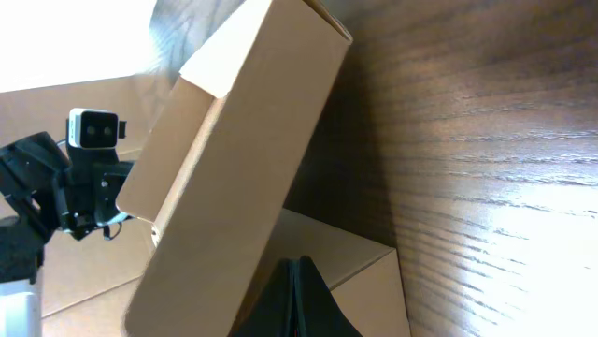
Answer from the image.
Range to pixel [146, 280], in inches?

approx. 3.5 in

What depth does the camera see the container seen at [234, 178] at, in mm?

approx. 101 mm

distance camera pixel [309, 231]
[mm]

approx. 193 mm

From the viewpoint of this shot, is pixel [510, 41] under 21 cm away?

yes

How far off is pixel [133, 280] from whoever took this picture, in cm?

approx. 89.6 cm

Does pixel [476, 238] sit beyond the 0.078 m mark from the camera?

yes

